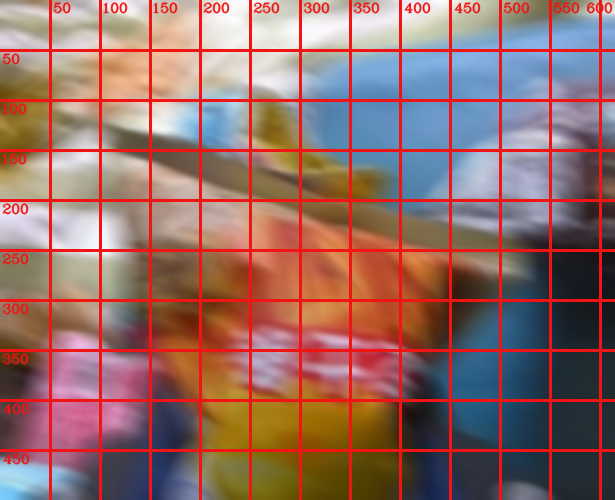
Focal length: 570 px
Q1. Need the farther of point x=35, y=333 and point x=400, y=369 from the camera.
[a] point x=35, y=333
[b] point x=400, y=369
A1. [a]

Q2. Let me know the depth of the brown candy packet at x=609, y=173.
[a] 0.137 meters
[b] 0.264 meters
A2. [a]

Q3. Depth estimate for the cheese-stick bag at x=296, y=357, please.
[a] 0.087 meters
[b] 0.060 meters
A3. [a]

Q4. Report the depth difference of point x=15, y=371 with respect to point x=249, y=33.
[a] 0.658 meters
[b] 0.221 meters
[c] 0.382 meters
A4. [c]

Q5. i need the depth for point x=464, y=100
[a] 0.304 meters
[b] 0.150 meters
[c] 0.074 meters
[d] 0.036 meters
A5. [a]

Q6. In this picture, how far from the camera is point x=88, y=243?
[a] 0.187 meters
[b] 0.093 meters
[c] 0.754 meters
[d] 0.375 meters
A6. [c]

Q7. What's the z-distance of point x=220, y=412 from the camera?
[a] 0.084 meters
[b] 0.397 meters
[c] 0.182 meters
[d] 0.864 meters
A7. [a]

